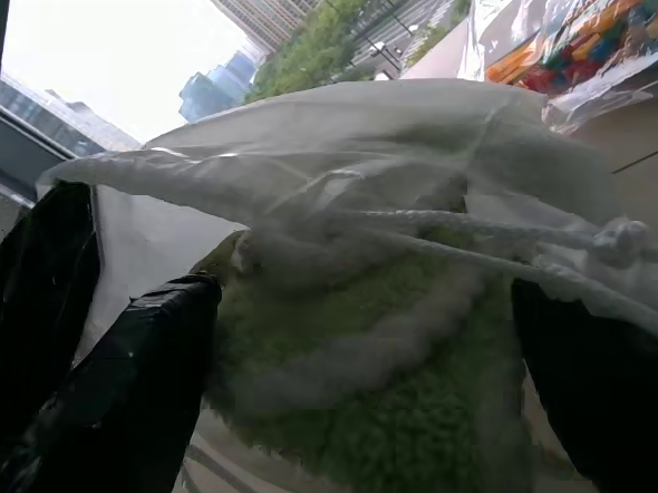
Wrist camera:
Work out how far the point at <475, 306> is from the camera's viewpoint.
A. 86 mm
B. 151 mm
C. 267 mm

A.

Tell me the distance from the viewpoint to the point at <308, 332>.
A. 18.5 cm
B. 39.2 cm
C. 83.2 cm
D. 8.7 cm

D.

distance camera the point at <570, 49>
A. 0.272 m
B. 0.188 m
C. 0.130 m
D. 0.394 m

A.

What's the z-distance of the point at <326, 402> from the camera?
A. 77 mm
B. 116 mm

A.

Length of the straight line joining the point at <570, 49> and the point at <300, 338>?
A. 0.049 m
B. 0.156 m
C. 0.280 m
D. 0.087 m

C.

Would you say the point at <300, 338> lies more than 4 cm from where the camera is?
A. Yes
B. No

A.

